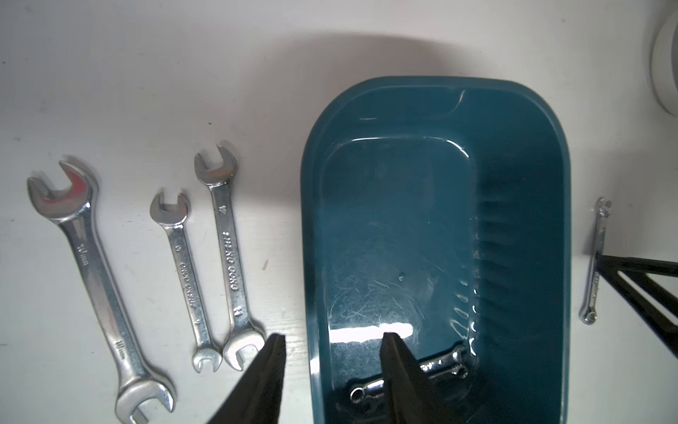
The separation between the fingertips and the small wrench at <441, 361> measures 161 mm.
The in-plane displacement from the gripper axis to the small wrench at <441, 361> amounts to 92 mm to the right and 116 mm down.
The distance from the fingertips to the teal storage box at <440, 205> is 143 mm.
